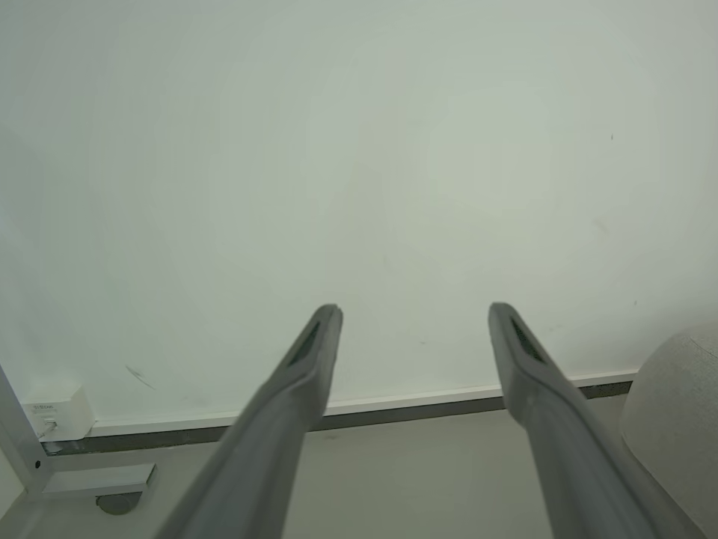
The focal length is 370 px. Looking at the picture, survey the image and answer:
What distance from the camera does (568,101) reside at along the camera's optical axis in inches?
22.94

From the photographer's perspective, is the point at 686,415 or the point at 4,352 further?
the point at 4,352

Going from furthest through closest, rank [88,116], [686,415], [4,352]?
[4,352] → [88,116] → [686,415]

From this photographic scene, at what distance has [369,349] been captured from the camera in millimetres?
733

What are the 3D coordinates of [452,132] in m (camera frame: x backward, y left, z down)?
(-0.595, -0.155, -0.227)

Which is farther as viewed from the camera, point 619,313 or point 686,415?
point 619,313

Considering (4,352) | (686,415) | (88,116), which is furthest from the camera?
(4,352)

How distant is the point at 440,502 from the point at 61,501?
66.7 centimetres

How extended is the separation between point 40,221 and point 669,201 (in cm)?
111.7

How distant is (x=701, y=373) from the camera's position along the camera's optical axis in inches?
17.19

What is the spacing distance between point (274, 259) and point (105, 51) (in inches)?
14.46

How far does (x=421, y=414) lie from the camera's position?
0.794 metres

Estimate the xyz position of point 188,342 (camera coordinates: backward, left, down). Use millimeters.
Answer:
(-702, 308, 134)

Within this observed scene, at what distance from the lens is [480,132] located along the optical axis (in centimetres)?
59.6

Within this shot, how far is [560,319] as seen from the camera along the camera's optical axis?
73.6 centimetres

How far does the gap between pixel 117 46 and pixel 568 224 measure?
0.776 meters

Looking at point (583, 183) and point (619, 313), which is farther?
point (619, 313)

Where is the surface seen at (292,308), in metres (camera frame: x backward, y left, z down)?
(-0.690, 0.120, 0.071)

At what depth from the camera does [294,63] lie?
0.553 m

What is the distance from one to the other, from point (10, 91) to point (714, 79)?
113.4 centimetres

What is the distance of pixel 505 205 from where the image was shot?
64.2 centimetres

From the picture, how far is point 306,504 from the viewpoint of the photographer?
63.3 centimetres

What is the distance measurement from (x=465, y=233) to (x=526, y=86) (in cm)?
26.0
